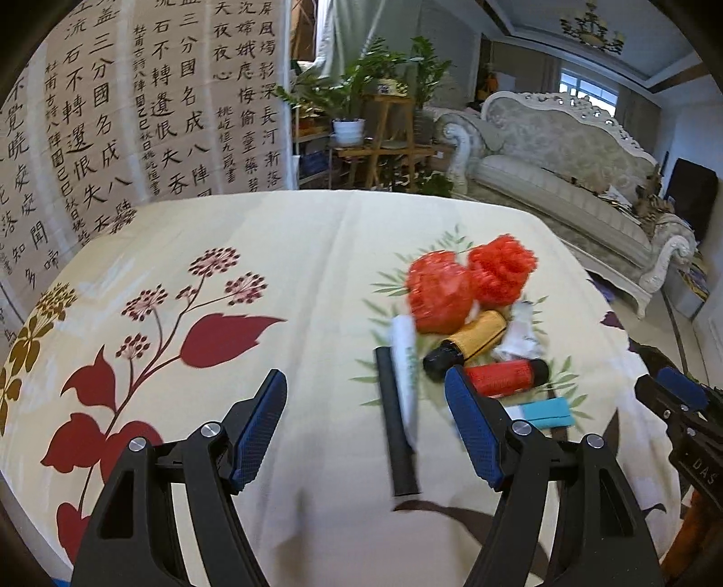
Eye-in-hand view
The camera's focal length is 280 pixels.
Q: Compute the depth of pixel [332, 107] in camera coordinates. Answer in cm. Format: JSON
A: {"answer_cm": 111.1}
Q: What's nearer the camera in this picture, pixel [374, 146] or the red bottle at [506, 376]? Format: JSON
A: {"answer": "red bottle at [506, 376]"}
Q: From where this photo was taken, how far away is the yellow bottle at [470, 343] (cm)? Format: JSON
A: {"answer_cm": 17.4}
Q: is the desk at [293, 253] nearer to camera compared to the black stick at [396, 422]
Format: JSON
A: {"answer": false}
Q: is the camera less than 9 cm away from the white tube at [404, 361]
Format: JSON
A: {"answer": false}
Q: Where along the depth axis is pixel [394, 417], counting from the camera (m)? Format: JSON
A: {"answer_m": 0.149}
